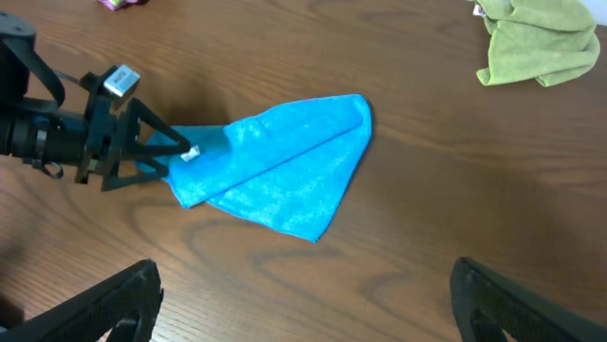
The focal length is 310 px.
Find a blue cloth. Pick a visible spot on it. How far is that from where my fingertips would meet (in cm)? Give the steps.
Where the fingertips would meet: at (300, 282), depth ≈ 9.5 cm
Blue cloth: at (270, 170), depth ≈ 42.9 cm
Forward = object depth − fingertip depth = 42.9 − 9.5 = 33.4 cm
Right of the fingertips ≈ -4.1 cm
Down from the fingertips ≈ -3.3 cm
Distance = √(forward² + right² + down²) = √(33.4² + (-4.1)² + (-3.3)²) = 33.8 cm
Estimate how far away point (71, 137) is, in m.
0.30
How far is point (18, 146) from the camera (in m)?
0.28
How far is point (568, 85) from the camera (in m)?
0.48
